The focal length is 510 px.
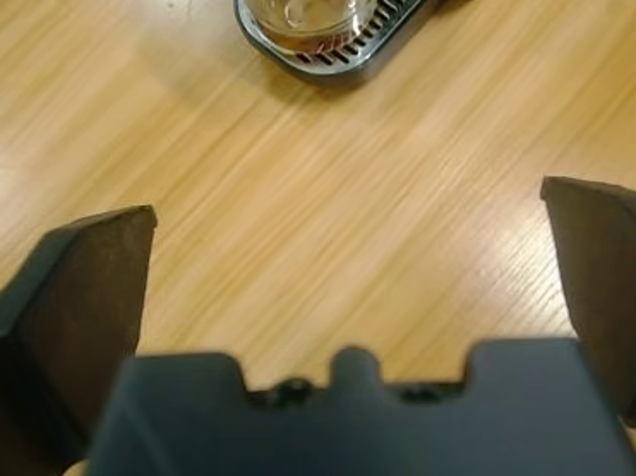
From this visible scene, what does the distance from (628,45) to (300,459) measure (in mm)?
294

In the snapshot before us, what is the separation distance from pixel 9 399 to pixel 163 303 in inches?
7.00

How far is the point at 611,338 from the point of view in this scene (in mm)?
90

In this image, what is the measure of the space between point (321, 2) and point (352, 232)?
104mm

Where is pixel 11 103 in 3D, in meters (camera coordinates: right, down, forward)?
(-0.169, -0.074, 0.290)

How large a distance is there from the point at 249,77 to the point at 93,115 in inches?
3.43

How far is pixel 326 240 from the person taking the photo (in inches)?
9.88

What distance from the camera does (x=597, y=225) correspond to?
96mm

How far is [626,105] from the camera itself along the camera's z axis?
25.1cm

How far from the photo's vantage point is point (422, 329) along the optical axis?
0.23 meters

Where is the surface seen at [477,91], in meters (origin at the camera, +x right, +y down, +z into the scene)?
(0.083, -0.076, 0.262)

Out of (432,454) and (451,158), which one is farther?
(451,158)

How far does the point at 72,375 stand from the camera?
0.281 ft

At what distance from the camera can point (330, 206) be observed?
255 mm

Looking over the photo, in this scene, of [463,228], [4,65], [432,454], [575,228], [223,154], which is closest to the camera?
[432,454]

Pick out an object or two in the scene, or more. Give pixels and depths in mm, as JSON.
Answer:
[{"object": "little drip grate", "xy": [354, 41], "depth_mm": 251}]

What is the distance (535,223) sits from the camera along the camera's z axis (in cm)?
24.2

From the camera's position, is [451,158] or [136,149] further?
[136,149]
